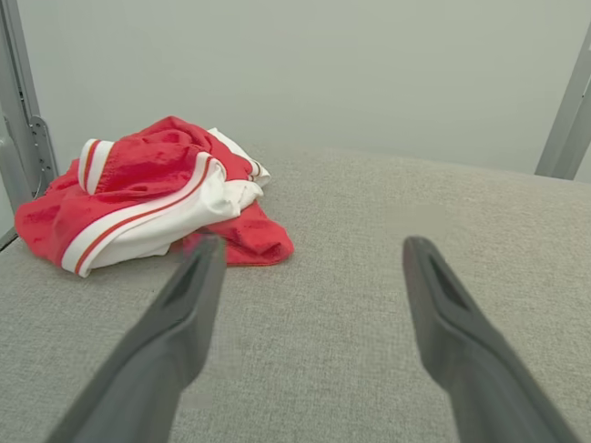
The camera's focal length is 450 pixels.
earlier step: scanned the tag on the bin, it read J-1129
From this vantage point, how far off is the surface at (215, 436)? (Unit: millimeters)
218
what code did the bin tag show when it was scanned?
j-1129
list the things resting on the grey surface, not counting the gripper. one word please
garment
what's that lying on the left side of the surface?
it's a crumpled red and white piece of clothing.
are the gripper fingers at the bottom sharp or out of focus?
out of focus, quite blurry
